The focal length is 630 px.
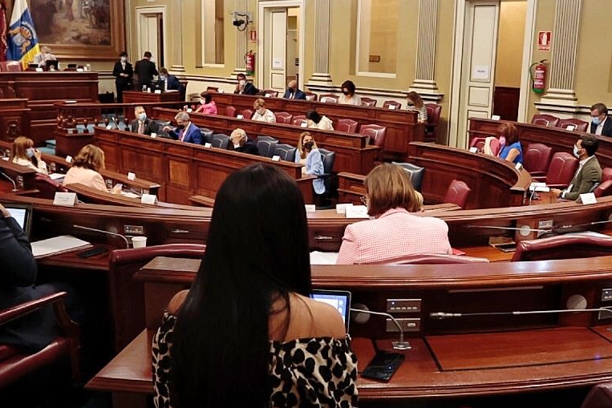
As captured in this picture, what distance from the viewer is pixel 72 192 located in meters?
3.76

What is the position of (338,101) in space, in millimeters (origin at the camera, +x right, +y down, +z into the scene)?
(611, -1821, 11100)

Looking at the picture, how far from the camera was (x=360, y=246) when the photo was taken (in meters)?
2.72

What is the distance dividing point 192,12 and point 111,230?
1363 centimetres

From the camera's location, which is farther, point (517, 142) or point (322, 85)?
point (322, 85)

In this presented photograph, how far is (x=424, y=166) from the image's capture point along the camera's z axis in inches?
280

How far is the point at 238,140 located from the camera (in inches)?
300

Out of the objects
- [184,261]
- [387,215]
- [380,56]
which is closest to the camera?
[184,261]

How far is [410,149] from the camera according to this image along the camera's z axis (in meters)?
7.48

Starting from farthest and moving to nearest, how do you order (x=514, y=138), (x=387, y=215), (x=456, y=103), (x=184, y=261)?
(x=456, y=103)
(x=514, y=138)
(x=387, y=215)
(x=184, y=261)

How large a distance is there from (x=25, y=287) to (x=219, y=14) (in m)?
14.9

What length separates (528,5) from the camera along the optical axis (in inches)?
388

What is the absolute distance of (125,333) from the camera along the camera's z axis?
2.66 metres

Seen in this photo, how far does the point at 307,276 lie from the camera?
1.41 m

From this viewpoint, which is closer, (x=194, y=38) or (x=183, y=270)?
(x=183, y=270)

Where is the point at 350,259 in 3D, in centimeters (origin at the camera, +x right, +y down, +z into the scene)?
(21, 24, 272)

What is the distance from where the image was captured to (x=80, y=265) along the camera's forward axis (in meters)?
3.09

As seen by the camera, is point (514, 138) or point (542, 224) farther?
point (514, 138)

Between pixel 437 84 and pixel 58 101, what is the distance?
7326 mm

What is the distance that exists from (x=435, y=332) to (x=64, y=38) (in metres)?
16.2

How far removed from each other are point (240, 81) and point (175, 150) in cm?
618

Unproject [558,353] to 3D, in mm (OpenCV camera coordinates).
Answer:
(845, 500, 2004)

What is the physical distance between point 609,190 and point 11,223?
14.5 feet
